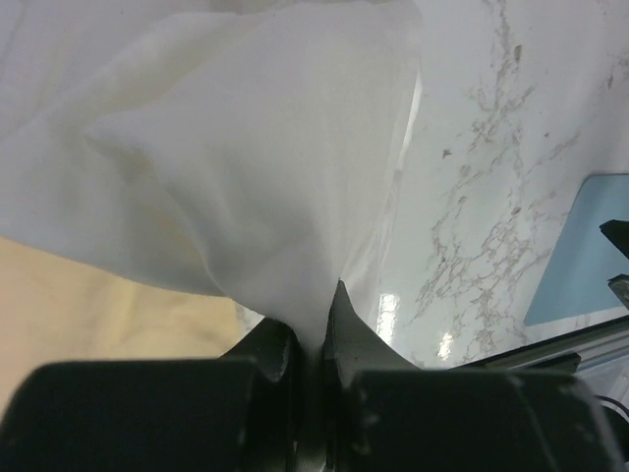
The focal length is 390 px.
distance from point [217, 150] to point [413, 304]? Report lengths in metres. Reply in plain English. Answer: Point [217, 150] and point [413, 304] sit about 0.302m from each other.
Find the real distance, not the image one, between point [159, 80] and point [20, 40]. Report lengths in metres. Reply in plain English. Answer: The segment joining point [159, 80] and point [20, 40] has a length of 0.074m.
What depth would a depth sensor at the camera report for point [571, 151]? Report lengths in metres. Reply in plain English. Answer: Along the camera's viewing axis, point [571, 151] is 0.403m out.
How far is it from point [571, 151] over to point [516, 82]? Report lengths in metres. Reply in plain English. Answer: The segment joining point [571, 151] and point [516, 82] has a length of 0.121m.
What is the depth value of point [393, 315]? Report lengths in metres. Reply in plain English. Answer: From where the picture was taken, point [393, 315] is about 0.425m away.
